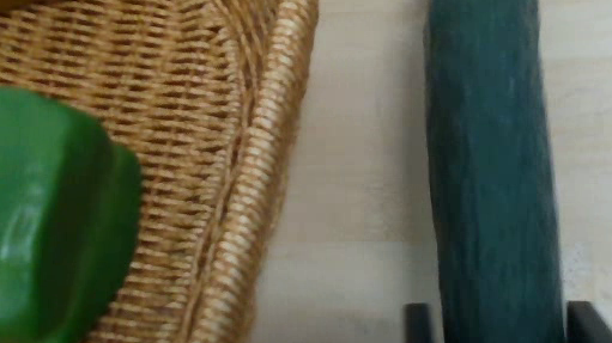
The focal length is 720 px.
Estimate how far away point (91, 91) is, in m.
0.28
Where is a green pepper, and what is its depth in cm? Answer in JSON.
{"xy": [70, 183], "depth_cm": 21.4}
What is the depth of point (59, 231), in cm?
21.2
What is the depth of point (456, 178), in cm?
19.3
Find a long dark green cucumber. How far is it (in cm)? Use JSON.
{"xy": [494, 203], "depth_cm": 18.7}
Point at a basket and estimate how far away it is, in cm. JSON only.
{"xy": [187, 62], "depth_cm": 28.2}
